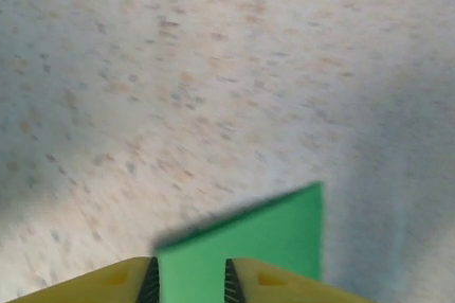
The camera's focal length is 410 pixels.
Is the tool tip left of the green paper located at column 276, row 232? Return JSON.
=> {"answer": true}
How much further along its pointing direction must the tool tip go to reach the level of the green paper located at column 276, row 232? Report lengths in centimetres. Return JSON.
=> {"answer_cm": 7.0}
